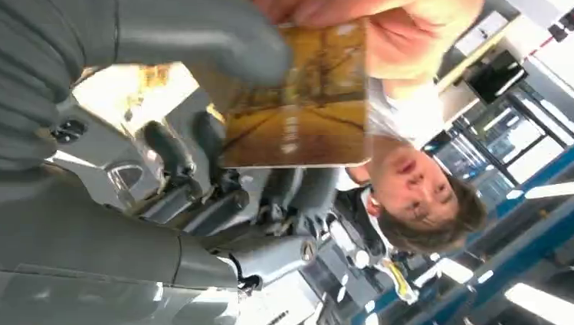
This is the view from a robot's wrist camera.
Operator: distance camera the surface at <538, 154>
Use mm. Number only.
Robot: 4577
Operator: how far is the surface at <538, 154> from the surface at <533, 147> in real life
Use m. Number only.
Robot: 0.115
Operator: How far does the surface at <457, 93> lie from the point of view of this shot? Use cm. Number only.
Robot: 282.5
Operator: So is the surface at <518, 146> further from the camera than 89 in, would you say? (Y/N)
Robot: Y
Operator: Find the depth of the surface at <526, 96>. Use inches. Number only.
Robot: 184.2
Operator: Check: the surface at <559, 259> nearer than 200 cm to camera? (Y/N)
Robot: N
